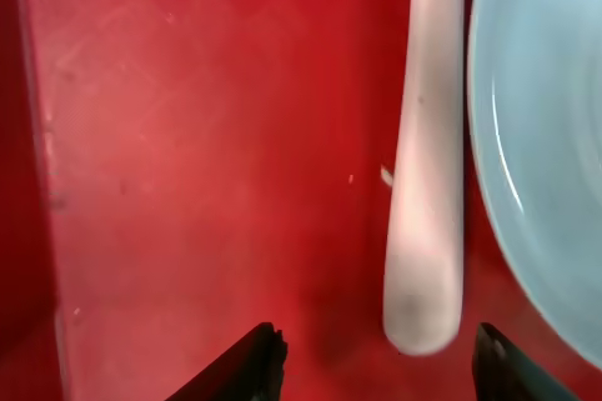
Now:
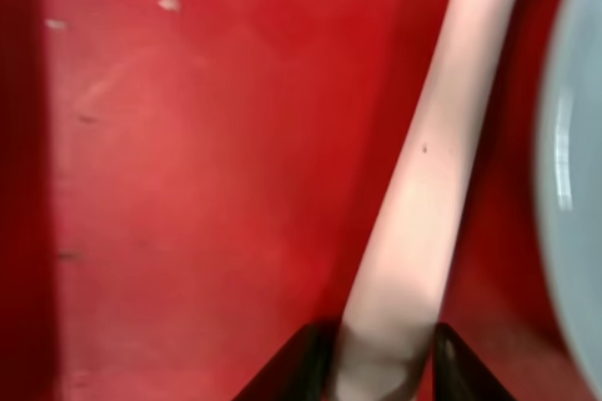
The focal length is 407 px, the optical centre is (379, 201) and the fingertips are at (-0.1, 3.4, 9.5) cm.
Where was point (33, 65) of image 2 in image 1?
[18, 26]
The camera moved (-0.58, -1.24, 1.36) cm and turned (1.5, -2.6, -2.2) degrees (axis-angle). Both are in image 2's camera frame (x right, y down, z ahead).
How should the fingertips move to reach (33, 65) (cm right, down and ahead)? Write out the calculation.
In image 1: (18, 26)
Lens distortion: small
With the camera's turn undone = (18, 26) rotated by (-1.5, 2.6, 2.2) degrees = (60, 32)
Disparity in y = 32 − 65 = -33 px
Pixels from centre = 32 − 201 = -169 px
Depth = (focal length × move down − pixels from centre × move ahead) ÷ disparity = (407 × (-1.24) − (-169) × 1.36) ÷ (-33) = (-504.68 − (-229.84)) ÷ (-33) = -274.84 ÷ (-33) = 8.3 cm
Right of the camera = (x − centre x) × depth ÷ focal length = (33 − 379) × 8.3 ÷ 407 = -7.1 cm
Down from the camera = (y − centre y) × depth ÷ focal length = (65 − 201) × 8.3 ÷ 407 = -2.8 cm
Offset = (right, down, depth) − fingertips = (-7.1, -2.8, 8.3) − (-0.1, 3.4, 9.5) = (-7.0, -6.2, -1.2) cm
Would the fingertips close on that exact spot? no
